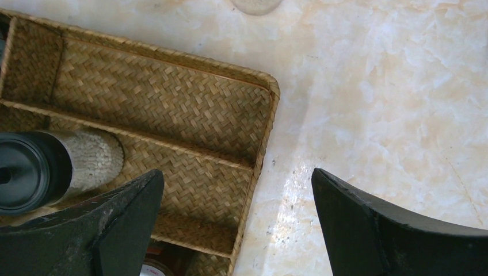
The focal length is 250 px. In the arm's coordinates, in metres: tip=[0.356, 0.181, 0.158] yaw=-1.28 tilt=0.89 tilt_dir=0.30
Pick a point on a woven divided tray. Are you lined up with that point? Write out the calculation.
Woven divided tray: pixel (185, 106)
Where the gripper would land if lowered vertically: (239, 164)
Gap right in the image: about -0.064 m
Gap up in the image: about 0.062 m
Image right, in the arm's axes = (cos(yaw), sin(yaw)) = (cos(-1.28), sin(-1.28)) = (0.287, -0.958)
Image up, in the arm's axes = (-sin(yaw), cos(yaw)) = (0.958, 0.287)
Move = gap right * image right + gap up * image up = -0.064 * (0.287, -0.958) + 0.062 * (0.958, 0.287) = (0.041, 0.079) m
Goal = tip + move = (0.356, 0.181) + (0.041, 0.079) = (0.397, 0.260) m
Length of the move = sqrt(0.041^2 + 0.079^2) = 0.089 m
Lined up (within 0.02 m)? 0.089 >= 0.02, so no
